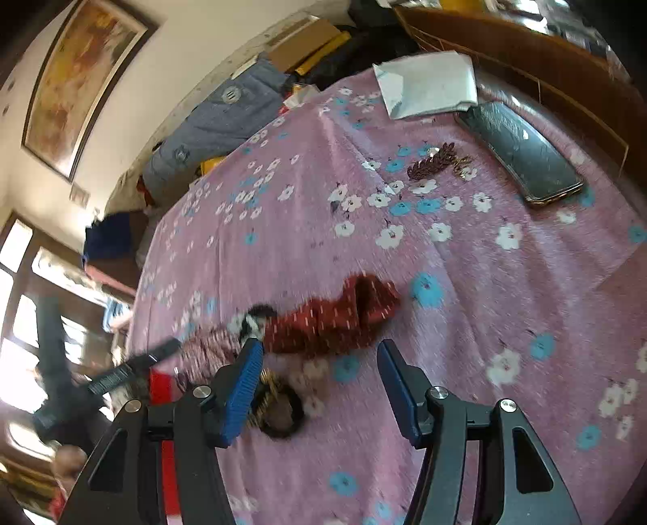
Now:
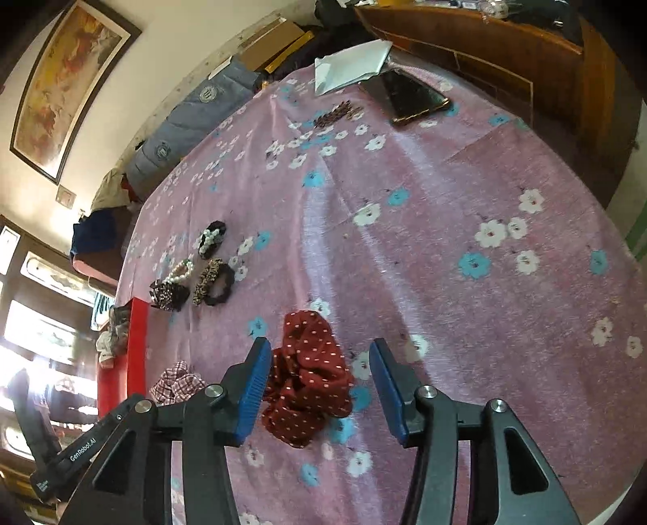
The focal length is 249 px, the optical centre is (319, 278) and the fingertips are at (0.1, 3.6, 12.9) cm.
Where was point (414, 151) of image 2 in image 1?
[557, 266]
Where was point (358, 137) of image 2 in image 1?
[481, 216]
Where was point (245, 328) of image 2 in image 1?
[325, 481]
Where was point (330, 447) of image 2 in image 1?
out of view
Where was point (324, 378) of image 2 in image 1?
out of view
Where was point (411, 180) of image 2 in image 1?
[560, 324]
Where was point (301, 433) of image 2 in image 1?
out of view
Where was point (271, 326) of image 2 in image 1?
[365, 488]
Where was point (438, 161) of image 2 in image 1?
[584, 291]
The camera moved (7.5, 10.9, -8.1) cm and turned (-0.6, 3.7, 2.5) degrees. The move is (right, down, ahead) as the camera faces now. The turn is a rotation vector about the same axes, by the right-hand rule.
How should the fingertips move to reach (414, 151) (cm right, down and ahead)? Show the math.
In image 1: (557, 266)
Lens distortion: too large to triangulate
Depth by eye ≈ 21.0 cm
Right of the camera ≈ 9.3 cm
Down from the camera ≈ -12.6 cm
Offset = (right, down, depth) - fingertips = (9.3, -12.6, 21.0) - (0.1, 3.6, 12.9) = (9.2, -16.2, 8.1) cm
If I closed now, would that point be between the fingertips? no
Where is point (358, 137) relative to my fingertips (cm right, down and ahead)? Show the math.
In image 1: (481, 216)
Lens distortion: too large to triangulate
Depth by eye ≈ 25.7 cm
Right of the camera ≈ 4.6 cm
Down from the camera ≈ -16.7 cm
Offset = (right, down, depth) - fingertips = (4.6, -16.7, 25.7) - (0.1, 3.6, 12.9) = (4.5, -20.3, 12.8) cm
If I closed now, would that point be between the fingertips? no
